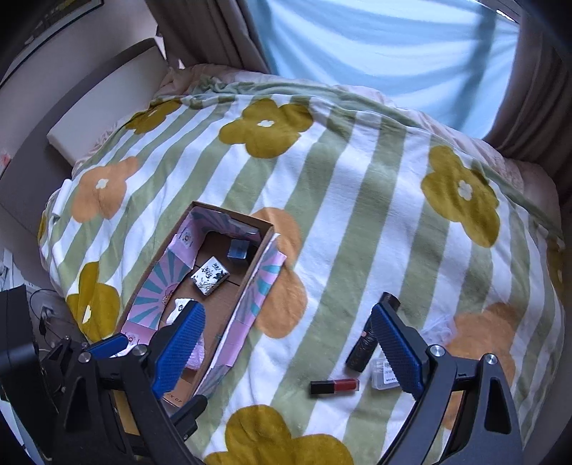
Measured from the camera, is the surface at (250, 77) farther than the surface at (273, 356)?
yes

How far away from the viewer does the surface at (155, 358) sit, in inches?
2.4 inches

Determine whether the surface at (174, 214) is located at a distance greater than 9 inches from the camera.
yes

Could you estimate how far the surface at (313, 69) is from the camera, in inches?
30.3 inches

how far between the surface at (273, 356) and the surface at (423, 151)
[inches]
23.4 inches

